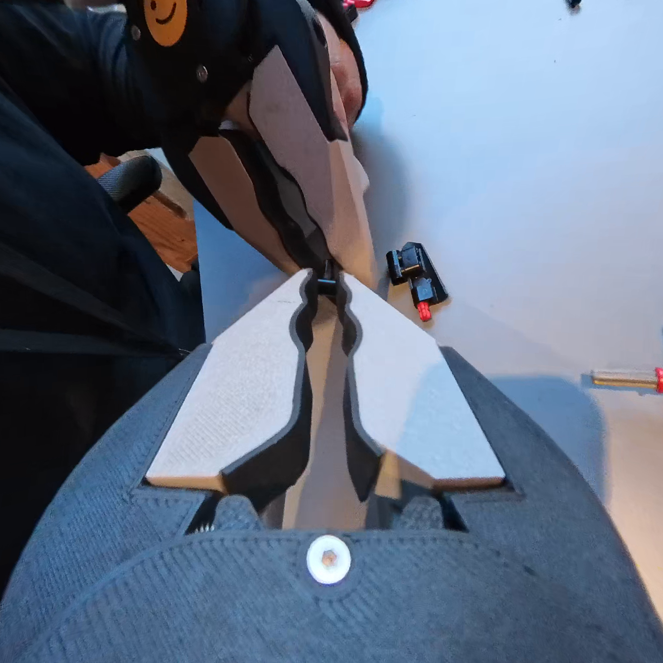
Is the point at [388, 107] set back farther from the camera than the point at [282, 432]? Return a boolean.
True
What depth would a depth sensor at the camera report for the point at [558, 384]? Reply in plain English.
The distance between the lens and the point at [558, 384] is 132 millimetres.
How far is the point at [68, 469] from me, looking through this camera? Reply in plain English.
Looking through the camera, the point at [68, 469] is about 191 millimetres away.
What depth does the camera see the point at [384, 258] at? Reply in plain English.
The point at [384, 258] appears at a camera distance of 187 millimetres.
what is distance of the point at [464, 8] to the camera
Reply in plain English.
The z-distance from the camera to the point at [464, 8] is 227 millimetres.
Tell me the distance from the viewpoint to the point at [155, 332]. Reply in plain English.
Seen from the camera, the point at [155, 332] lies at a depth of 252 millimetres.
